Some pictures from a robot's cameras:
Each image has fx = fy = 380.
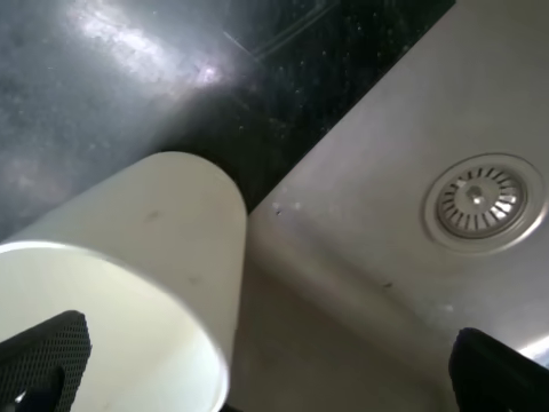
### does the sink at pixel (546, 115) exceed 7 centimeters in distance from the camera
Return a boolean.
true

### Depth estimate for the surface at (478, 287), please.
18.3 centimeters

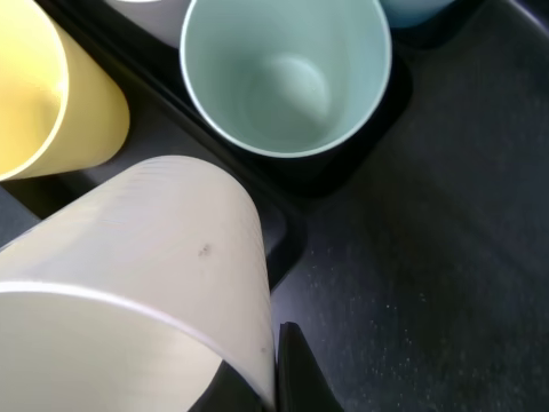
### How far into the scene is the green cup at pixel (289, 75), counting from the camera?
21.4 centimeters

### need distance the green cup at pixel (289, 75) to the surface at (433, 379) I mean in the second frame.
20.1 centimeters

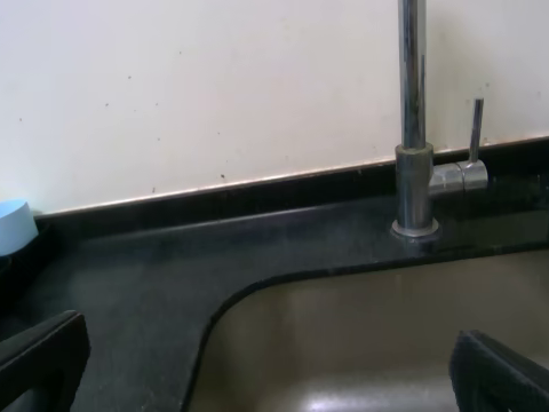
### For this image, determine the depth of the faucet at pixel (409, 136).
36.4 centimeters

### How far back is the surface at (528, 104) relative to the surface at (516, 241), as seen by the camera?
8.9 centimeters

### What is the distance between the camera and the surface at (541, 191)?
42.4 centimeters

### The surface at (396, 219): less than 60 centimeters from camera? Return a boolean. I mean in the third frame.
true

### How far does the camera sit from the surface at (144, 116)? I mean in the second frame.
21.7 centimeters

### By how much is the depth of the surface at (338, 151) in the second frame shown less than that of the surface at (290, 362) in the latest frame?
12.5 centimeters

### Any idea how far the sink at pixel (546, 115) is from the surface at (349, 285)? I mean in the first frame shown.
10.9 centimeters

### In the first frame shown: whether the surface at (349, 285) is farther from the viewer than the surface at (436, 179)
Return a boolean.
true

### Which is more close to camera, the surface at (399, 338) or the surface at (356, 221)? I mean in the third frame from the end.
the surface at (356, 221)

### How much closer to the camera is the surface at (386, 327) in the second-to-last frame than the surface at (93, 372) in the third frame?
9.7 centimeters

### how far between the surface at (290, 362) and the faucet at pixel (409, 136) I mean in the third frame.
24.1 centimeters

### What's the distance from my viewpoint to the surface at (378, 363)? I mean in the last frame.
34.1 centimeters

